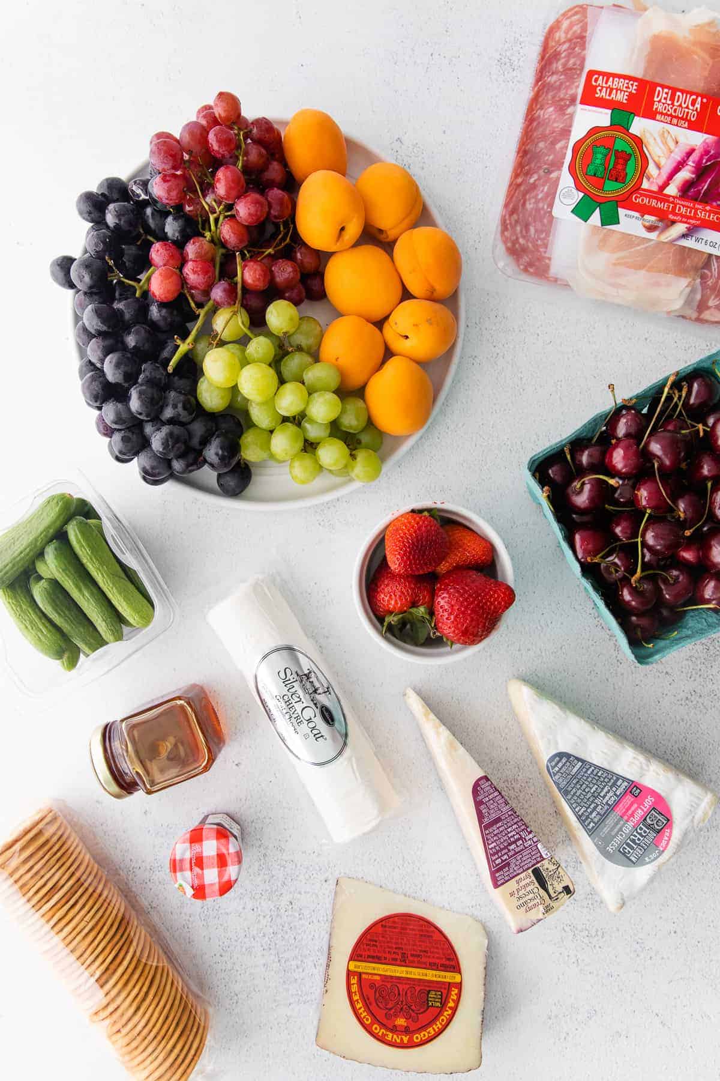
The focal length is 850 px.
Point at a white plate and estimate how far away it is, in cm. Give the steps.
Location: (393, 448)
Opposite edges: (276, 509), (425, 201)
Apparent size = sqrt((425 - 276)^2 + (509 - 201)^2) = 342 px
Physical size ≈ 21.1 cm
Distance = focal length * physical size / apparent size = 850 * 21.1 / 342 = 52.4 cm
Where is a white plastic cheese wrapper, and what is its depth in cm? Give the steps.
Location: (305, 709)
Opposite edges: (237, 590), (371, 828)
Apparent size = sqrt((371 - 237)^2 + (828 - 590)^2) = 273 px
Physical size ≈ 17.0 cm
Distance = focal length * physical size / apparent size = 850 * 17.0 / 273 = 52.9 cm
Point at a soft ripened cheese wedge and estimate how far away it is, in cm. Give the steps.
Location: (494, 830)
Opposite edges: (407, 690), (545, 914)
Apparent size = sqrt((545 - 407)^2 + (914 - 690)^2) = 263 px
Physical size ≈ 16.6 cm
Distance = focal length * physical size / apparent size = 850 * 16.6 / 263 = 53.7 cm
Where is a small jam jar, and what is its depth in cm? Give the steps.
Location: (158, 745)
Opposite edges: (95, 774), (217, 717)
Apparent size = sqrt((217 - 95)^2 + (774 - 717)^2) = 135 px
Physical size ≈ 8.4 cm
Distance = focal length * physical size / apparent size = 850 * 8.4 / 135 = 52.9 cm
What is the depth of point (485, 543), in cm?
50.9
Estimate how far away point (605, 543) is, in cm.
48.3
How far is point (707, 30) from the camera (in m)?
0.50
